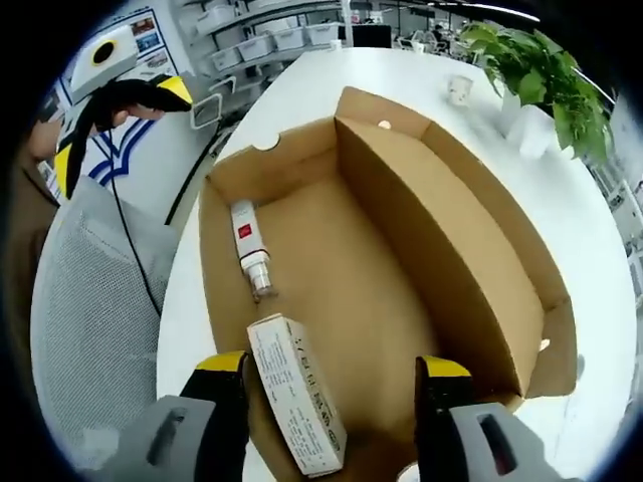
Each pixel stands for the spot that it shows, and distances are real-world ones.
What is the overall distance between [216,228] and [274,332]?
111mm

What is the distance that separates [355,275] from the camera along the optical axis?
204mm

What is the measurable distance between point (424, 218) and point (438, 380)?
0.103 m

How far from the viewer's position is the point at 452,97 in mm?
355

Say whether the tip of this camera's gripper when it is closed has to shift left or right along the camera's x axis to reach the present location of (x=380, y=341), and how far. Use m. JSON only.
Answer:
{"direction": "right", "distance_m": 0.031}

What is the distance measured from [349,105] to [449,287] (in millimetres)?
202

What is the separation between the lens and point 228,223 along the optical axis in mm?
206

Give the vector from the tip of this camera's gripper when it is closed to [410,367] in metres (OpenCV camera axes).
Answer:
(0.058, 0.040, 0.035)

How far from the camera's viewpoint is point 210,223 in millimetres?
162

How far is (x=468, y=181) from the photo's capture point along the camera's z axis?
21.6cm

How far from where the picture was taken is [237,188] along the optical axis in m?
0.211

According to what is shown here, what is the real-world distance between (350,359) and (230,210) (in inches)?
8.04

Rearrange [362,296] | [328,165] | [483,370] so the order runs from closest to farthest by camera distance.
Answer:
[483,370]
[362,296]
[328,165]

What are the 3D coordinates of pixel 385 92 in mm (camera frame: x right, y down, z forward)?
(130, -409, 392)

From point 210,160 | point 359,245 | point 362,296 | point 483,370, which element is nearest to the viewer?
point 483,370

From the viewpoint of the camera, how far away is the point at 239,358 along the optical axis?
0.307 ft

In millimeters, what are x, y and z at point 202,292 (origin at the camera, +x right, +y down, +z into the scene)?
(-153, 39, 215)

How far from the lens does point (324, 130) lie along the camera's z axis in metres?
0.194

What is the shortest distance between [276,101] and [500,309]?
0.591m

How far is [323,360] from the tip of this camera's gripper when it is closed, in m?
0.059

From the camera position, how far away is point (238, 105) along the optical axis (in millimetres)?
1265

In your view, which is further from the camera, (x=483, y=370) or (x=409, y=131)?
(x=409, y=131)

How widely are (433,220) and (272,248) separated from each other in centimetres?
16.4

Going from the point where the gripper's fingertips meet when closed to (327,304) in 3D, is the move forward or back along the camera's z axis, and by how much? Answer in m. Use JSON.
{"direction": "forward", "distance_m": 0.067}

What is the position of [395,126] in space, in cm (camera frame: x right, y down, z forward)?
(8.2, -17.4, 22.9)

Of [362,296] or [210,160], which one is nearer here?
[362,296]
